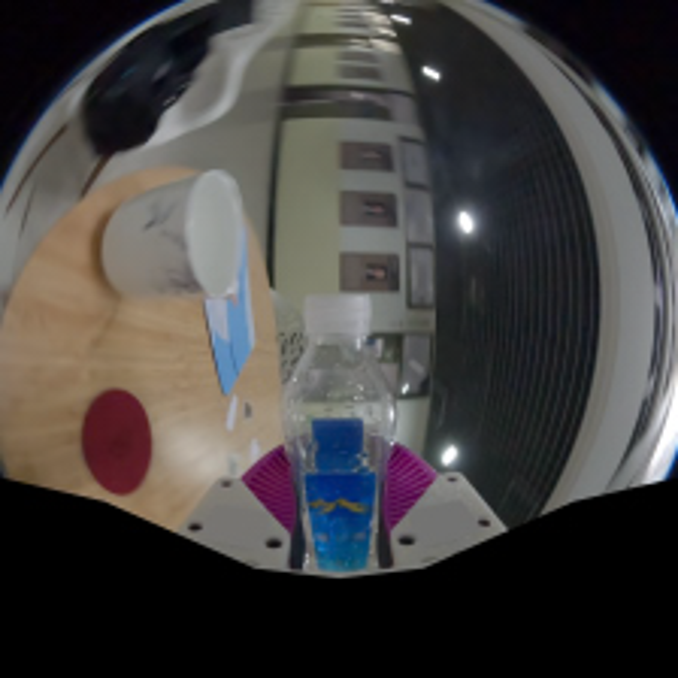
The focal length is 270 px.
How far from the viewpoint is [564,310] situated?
4.324 feet

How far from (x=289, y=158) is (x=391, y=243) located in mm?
2039

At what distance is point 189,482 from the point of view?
264 millimetres

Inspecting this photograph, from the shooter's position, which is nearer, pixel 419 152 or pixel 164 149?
pixel 164 149

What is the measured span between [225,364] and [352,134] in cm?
427.0

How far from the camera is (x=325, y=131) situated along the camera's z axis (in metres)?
3.19

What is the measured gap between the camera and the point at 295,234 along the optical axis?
3.50 meters

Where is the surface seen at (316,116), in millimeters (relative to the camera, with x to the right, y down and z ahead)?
(-373, -3577, 3121)

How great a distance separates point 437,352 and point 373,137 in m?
3.50

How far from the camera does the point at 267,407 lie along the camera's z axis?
0.76 meters

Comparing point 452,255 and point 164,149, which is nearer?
point 164,149

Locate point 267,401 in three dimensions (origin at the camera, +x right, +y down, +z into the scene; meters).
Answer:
(-0.213, 0.188, 0.756)

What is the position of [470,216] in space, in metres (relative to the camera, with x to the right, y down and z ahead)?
(1.451, -1.343, 2.447)

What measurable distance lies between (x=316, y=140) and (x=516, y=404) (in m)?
4.29

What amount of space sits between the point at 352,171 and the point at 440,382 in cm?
336.0

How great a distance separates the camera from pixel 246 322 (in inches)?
22.92

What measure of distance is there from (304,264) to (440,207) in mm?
2090

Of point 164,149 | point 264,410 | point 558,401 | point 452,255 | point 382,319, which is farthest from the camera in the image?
point 382,319

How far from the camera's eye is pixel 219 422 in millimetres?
396

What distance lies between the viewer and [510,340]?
2018 millimetres

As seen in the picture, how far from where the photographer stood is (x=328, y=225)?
11.474 ft

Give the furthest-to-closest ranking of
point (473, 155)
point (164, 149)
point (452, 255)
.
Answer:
point (452, 255), point (473, 155), point (164, 149)

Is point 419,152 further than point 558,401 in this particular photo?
Yes
